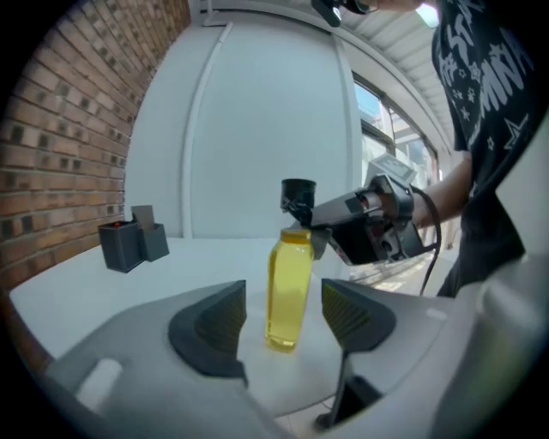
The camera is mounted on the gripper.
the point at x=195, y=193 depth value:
0.519 metres
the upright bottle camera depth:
0.107 metres
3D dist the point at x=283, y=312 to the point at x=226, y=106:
0.789 metres
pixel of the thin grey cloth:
not in frame
